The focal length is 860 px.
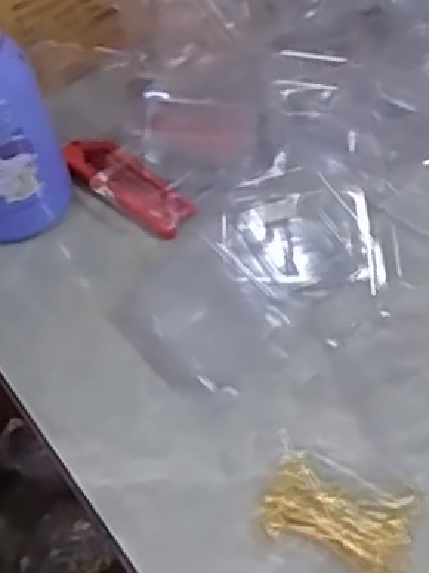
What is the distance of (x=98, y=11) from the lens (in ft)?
2.083

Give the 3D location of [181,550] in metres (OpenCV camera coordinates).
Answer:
(-0.015, 0.125, 0.428)

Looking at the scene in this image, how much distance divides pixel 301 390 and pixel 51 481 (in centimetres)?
42.7

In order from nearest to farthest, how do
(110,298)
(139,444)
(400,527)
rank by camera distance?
(400,527)
(139,444)
(110,298)

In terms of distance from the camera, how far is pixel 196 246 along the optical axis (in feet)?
1.677

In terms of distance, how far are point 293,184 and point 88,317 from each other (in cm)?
14.6

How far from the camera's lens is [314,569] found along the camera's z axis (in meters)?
0.403

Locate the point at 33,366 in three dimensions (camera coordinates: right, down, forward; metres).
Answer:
(-0.102, 0.044, 0.502)

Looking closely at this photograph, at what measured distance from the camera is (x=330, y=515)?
1.357 feet

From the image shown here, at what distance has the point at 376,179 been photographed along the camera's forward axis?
532 millimetres

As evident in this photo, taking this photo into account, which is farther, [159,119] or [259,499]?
[159,119]

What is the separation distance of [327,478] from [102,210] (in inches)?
9.73

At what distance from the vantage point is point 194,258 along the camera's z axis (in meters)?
0.509

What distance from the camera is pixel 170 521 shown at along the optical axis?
17.18 inches

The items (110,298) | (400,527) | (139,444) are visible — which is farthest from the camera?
(110,298)

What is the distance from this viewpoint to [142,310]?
500 millimetres

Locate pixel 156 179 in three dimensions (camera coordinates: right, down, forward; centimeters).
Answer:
(-3.8, -7.0, 56.0)

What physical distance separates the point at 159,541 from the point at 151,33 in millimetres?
385

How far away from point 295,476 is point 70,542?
1.354ft

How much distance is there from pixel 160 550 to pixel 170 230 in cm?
19.3

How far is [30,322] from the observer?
0.521 meters

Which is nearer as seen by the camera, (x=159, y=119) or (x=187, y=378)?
(x=187, y=378)
